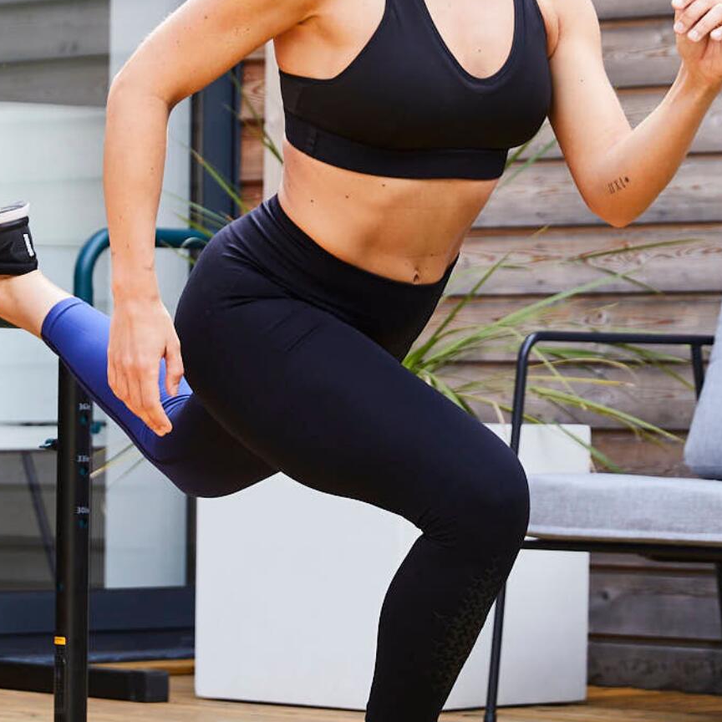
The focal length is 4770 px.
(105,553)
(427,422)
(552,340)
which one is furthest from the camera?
(105,553)

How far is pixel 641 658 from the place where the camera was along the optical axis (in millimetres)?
9624

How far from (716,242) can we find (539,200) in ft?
1.96

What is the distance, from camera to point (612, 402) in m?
9.67

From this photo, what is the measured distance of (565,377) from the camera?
939 centimetres

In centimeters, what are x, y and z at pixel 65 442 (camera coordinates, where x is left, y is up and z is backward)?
(42, -12, -673)

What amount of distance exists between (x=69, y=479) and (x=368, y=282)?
1775 mm

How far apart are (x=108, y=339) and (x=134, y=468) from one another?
5047 millimetres

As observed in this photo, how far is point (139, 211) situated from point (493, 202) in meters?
5.22

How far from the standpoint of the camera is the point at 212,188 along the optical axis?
1069cm

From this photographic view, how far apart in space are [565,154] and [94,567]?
209 inches

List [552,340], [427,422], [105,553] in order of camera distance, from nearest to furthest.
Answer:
1. [427,422]
2. [552,340]
3. [105,553]

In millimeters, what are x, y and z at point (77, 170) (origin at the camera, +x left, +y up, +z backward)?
(614, 411, -10321)

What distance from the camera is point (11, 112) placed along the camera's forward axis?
1016cm

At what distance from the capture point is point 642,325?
379 inches

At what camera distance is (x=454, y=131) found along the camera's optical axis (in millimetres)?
4897

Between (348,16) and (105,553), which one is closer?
(348,16)

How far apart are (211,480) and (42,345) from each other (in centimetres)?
495

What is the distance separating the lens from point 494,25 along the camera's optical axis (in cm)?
498

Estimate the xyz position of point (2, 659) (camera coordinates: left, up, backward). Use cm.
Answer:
(70, -58, -925)

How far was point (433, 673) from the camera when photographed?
4.94 meters

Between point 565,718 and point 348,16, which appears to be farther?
point 565,718

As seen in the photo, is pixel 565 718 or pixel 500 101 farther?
pixel 565 718
